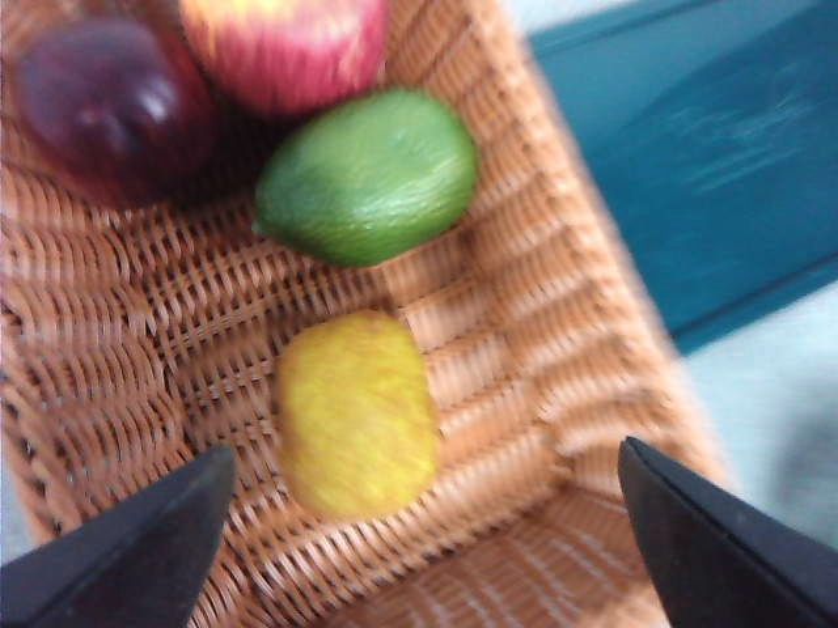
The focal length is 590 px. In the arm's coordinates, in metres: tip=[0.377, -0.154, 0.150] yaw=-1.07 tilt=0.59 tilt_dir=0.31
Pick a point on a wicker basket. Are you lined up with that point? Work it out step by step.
Wicker basket: pixel (525, 329)
Going straight down, the gripper lands at: (406, 455)
Offset right in the picture ≈ 0.051 m
Offset up in the picture ≈ 0.049 m
Picture right, in the arm's axes = (cos(yaw), sin(yaw)) = (cos(-1.07), sin(-1.07)) = (0.480, -0.877)
Picture up, in the arm's axes = (-sin(yaw), cos(yaw)) = (0.877, 0.480)
Move = offset right × picture right + offset up × picture up = 0.051 × (0.480, -0.877) + 0.049 × (0.877, 0.480) = (0.067, -0.021) m
Target = tip + move = (0.377, -0.154) + (0.067, -0.021) = (0.444, -0.175) m
Distance to move = √(0.067² + (-0.021)²) = 0.070 m
Lined up (within 0.02 m)? 0.070 ≥ 0.02, so no
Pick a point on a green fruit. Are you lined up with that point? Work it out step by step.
Green fruit: pixel (368, 177)
Going straight down, the gripper lands at: (406, 455)
Offset right in the picture ≈ -0.013 m
Offset up in the picture ≈ 0.090 m
Picture right, in the arm's axes = (cos(yaw), sin(yaw)) = (cos(-1.07), sin(-1.07)) = (0.480, -0.877)
Picture up, in the arm's axes = (-sin(yaw), cos(yaw)) = (0.877, 0.480)
Move = offset right × picture right + offset up × picture up = -0.013 × (0.480, -0.877) + 0.090 × (0.877, 0.480) = (0.073, 0.055) m
Target = tip + move = (0.377, -0.154) + (0.073, 0.055) = (0.450, -0.099) m
Distance to move = √(0.073² + 0.055²) = 0.091 m
Lined up (within 0.02 m)? 0.091 ≥ 0.02, so no
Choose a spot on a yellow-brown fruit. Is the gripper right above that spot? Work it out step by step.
Yellow-brown fruit: pixel (358, 414)
Going straight down, the gripper lands at: (406, 455)
Offset right in the picture ≈ -0.015 m
Offset up in the picture ≈ 0.013 m
Picture right, in the arm's axes = (cos(yaw), sin(yaw)) = (cos(-1.07), sin(-1.07)) = (0.480, -0.877)
Picture up, in the arm's axes = (-sin(yaw), cos(yaw)) = (0.877, 0.480)
Move = offset right × picture right + offset up × picture up = -0.015 × (0.480, -0.877) + 0.013 × (0.877, 0.480) = (0.004, 0.019) m
Target = tip + move = (0.377, -0.154) + (0.004, 0.019) = (0.381, -0.135) m
Distance to move = √(0.004² + 0.019²) = 0.019 m
Lined up (within 0.02 m)? 0.019 < 0.02, so yes
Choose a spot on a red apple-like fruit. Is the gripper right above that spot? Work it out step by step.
Red apple-like fruit: pixel (283, 46)
Going straight down, the gripper lands at: (406, 455)
Offset right in the picture ≈ -0.041 m
Offset up in the picture ≈ 0.126 m
Picture right, in the arm's axes = (cos(yaw), sin(yaw)) = (cos(-1.07), sin(-1.07)) = (0.480, -0.877)
Picture up, in the arm's axes = (-sin(yaw), cos(yaw)) = (0.877, 0.480)
Move = offset right × picture right + offset up × picture up = -0.041 × (0.480, -0.877) + 0.126 × (0.877, 0.480) = (0.091, 0.096) m
Target = tip + move = (0.377, -0.154) + (0.091, 0.096) = (0.468, -0.058) m
Distance to move = √(0.091² + 0.096²) = 0.132 m
Lined up (within 0.02 m)? 0.132 ≥ 0.02, so no
